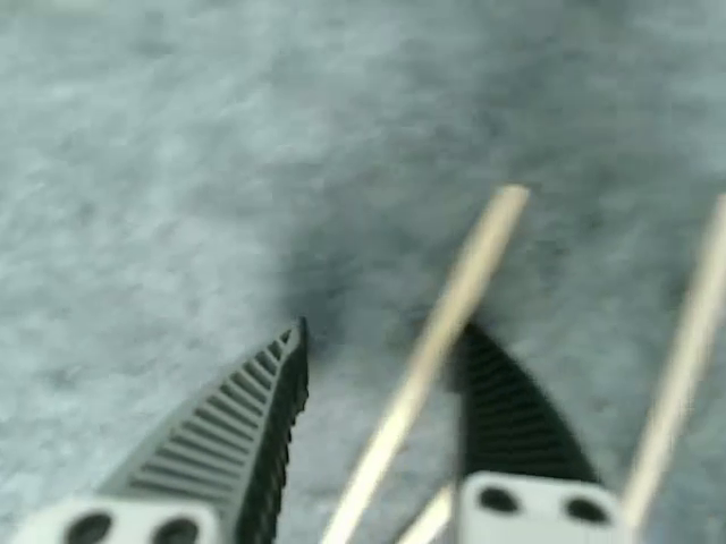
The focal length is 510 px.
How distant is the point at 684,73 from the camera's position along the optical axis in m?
0.119

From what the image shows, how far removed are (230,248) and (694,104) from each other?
0.119 m

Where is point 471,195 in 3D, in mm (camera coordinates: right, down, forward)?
(29, -19, 131)

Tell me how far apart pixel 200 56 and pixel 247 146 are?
0.078 ft

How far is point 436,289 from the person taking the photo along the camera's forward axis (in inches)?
5.46

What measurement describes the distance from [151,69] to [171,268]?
5.0 centimetres

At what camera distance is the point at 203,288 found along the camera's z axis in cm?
14.1

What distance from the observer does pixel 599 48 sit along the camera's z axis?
0.119 m

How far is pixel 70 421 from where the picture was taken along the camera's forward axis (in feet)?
0.509

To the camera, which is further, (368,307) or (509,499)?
(368,307)

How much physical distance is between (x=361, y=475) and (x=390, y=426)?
2.0cm

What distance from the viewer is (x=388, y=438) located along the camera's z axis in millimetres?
150

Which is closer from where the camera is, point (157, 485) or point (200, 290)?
point (157, 485)

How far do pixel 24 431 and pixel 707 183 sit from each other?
201mm

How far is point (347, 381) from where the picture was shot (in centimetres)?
14.8

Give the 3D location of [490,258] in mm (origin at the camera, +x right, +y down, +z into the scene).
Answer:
(35, -3, 135)

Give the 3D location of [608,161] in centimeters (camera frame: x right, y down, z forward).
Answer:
(6.2, -2.6, 12.7)

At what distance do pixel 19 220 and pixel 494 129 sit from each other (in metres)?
0.125

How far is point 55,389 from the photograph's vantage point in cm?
15.2

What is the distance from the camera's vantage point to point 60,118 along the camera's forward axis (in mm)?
132

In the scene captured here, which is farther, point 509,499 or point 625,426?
point 625,426
